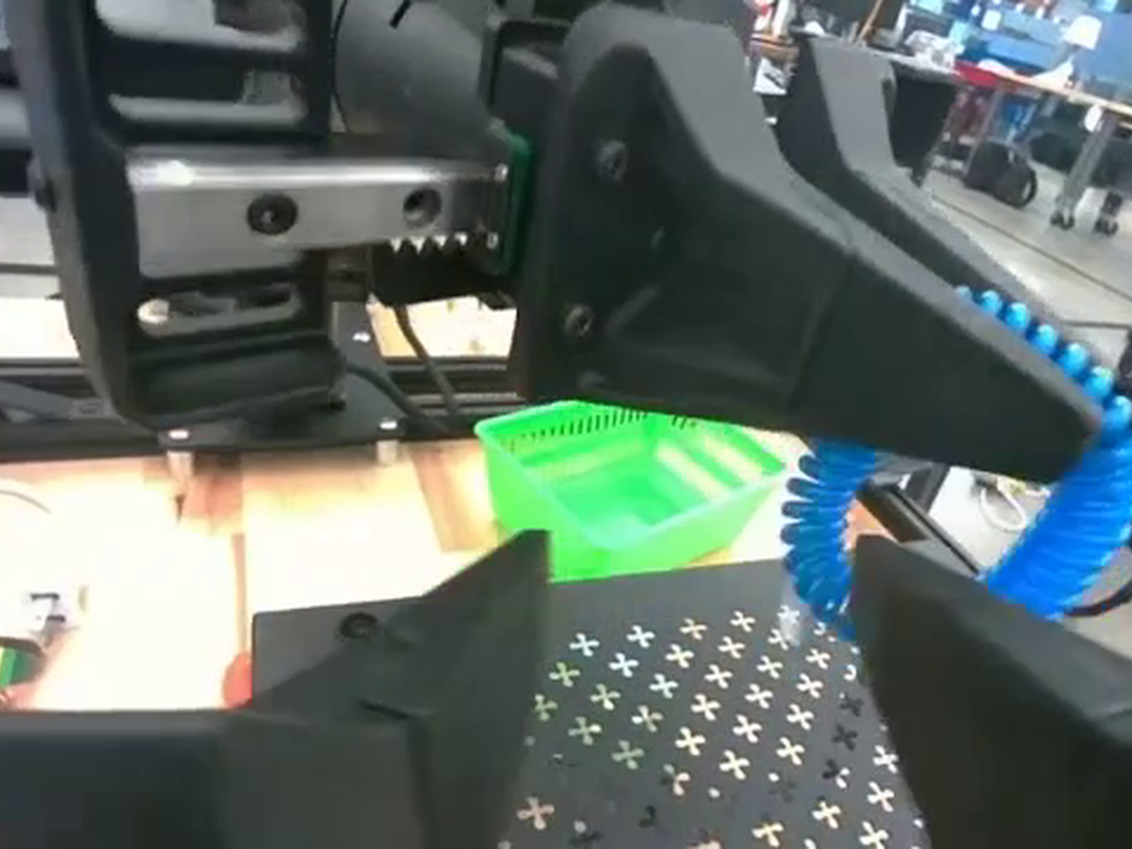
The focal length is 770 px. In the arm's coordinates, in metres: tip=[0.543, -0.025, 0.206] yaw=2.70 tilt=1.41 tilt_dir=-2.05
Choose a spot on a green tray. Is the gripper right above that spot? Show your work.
Green tray: pixel (640, 484)
Spot straight below the gripper: below the image
Offset right in the image: about 0.033 m
Offset up in the image: about 0.329 m
Image right, in the arm's axes = (cos(yaw), sin(yaw)) = (cos(2.70), sin(2.70)) = (-0.904, 0.427)
Image up, in the arm's axes = (-sin(yaw), cos(yaw)) = (-0.427, -0.904)
Move = offset right * image right + offset up * image up = 0.033 * (-0.904, 0.427) + 0.329 * (-0.427, -0.904) = (-0.170, -0.283) m
Target = tip + move = (0.543, -0.025) + (-0.170, -0.283) = (0.373, -0.308) m
Distance to move = sqrt((-0.170)^2 + (-0.283)^2) = 0.330 m
Lined up (within 0.02 m)? 0.330 >= 0.02, so no
